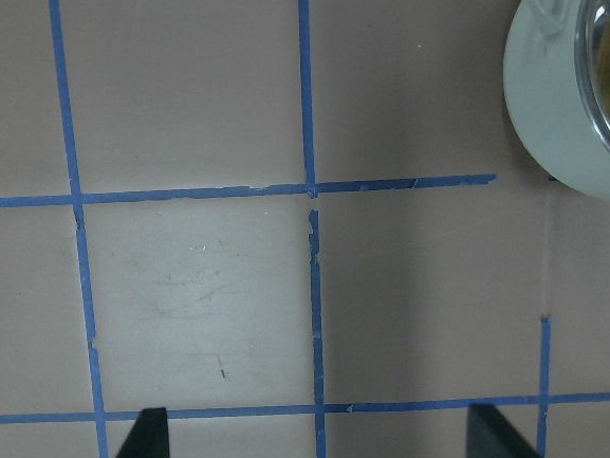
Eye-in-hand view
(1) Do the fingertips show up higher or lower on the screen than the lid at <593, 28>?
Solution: lower
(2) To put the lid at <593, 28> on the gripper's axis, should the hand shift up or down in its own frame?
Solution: up
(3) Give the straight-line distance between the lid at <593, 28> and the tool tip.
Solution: ~13.9 inches
